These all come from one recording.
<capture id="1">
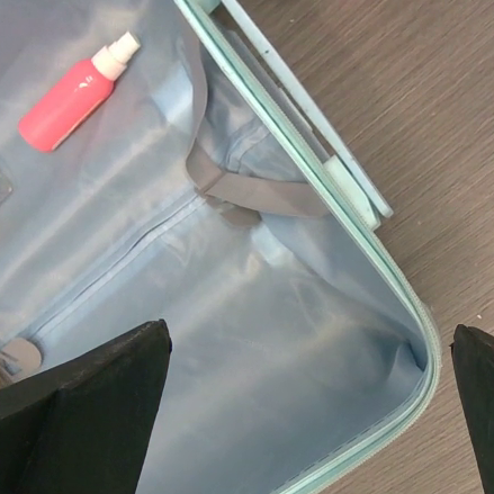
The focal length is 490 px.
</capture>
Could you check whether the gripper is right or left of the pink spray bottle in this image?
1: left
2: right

2

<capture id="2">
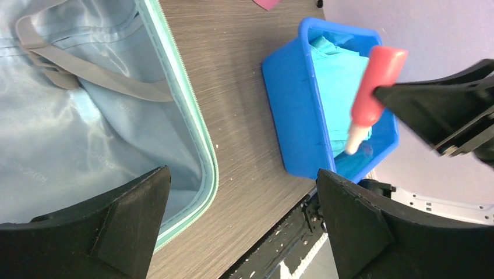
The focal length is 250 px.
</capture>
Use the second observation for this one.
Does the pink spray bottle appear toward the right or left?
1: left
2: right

2

